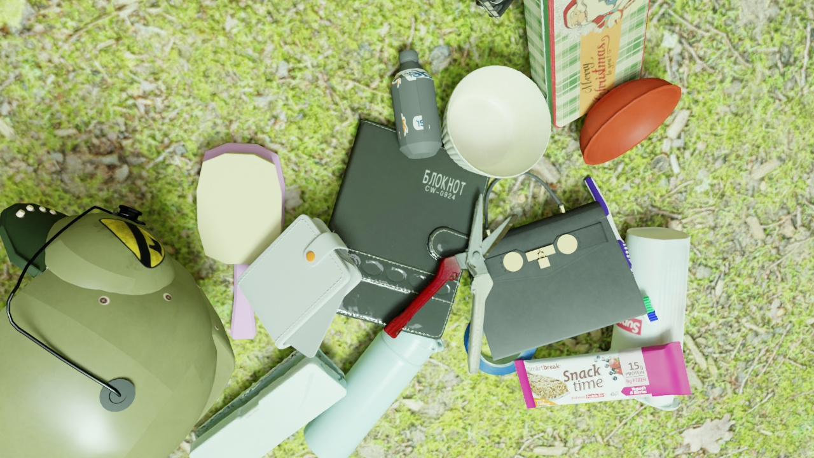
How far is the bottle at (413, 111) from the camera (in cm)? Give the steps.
Opposite edges: (407, 50), (422, 158)
Actual span across the view: about 11.5 cm
Span in the image = sqrt((422 - 407)^2 + (158 - 50)^2) = 109 px
Focal length: about 580 px
Depth = focal length * actual span / span in the image = 580 * 11.5 / 109 = 61.2 cm
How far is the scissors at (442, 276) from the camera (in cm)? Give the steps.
Opposite edges: (483, 196), (387, 335)
Actual span across the view: about 18.4 cm
Span in the image = sqrt((483 - 387)^2 + (335 - 196)^2) = 169 px
Depth = focal length * actual span / span in the image = 580 * 18.4 / 169 = 63.1 cm
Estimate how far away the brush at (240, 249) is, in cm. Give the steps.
Opposite edges: (240, 143), (240, 340)
Actual span across the view: about 21.4 cm
Span in the image = 340 - 143 = 197 px
Depth = focal length * actual span / span in the image = 580 * 21.4 / 197 = 63.0 cm
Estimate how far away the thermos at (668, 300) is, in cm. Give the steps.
Opposite edges: (655, 227), (643, 403)
Actual span across the view: about 22.2 cm
Span in the image = sqrt((655 - 643)^2 + (403 - 227)^2) = 176 px
Depth = focal length * actual span / span in the image = 580 * 22.2 / 176 = 73.2 cm
